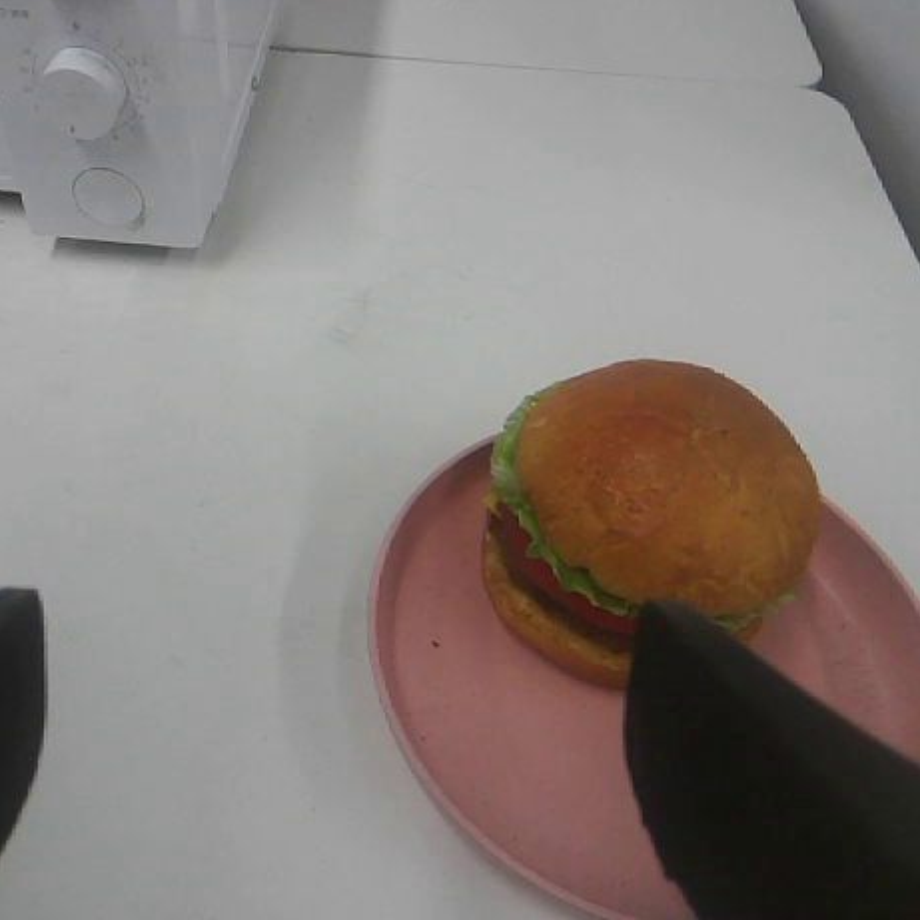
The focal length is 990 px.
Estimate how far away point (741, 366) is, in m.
0.495
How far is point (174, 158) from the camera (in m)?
0.487
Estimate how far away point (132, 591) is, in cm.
40.2
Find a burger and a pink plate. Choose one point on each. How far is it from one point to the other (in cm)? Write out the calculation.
Burger: at (651, 511), depth: about 32.0 cm
Pink plate: at (507, 763), depth: about 35.0 cm
Gap across the image: about 10.0 cm
Depth gap = 35.0 - 32.0 = 3.0 cm
Straight-line distance = sqrt(gap across the image^2 + depth gap^2) = sqrt(10.0^2 + 3.0^2) = 10.4 cm
